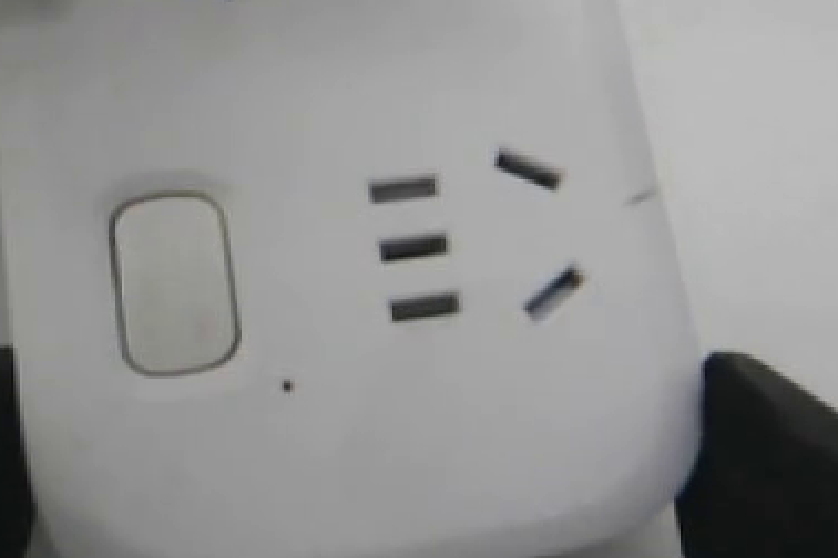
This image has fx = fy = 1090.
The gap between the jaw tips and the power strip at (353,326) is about 2.8cm.
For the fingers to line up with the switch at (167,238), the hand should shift 1.9cm to the left.
